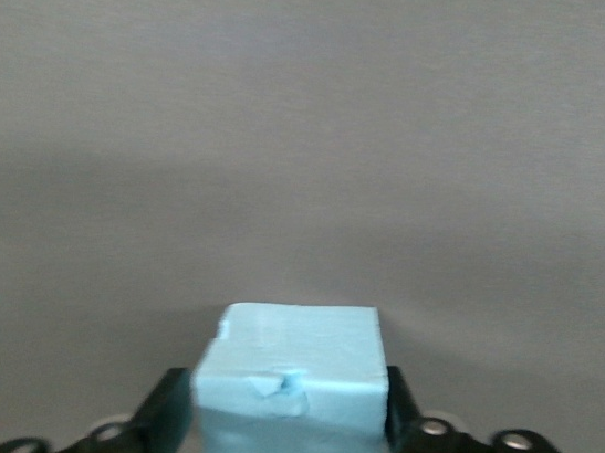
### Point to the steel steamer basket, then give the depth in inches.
Not in this picture.

### Give me the range from the camera to the surface at <313, 70>. (Unit: inches) Digits only.
6.4

### Taking 20 inches as the threshold, is the surface at <81, 347> beyond it from the camera? Answer yes or no.
No.

### Find the depth of the blue block. (Unit: inches) Digits only.
5.1

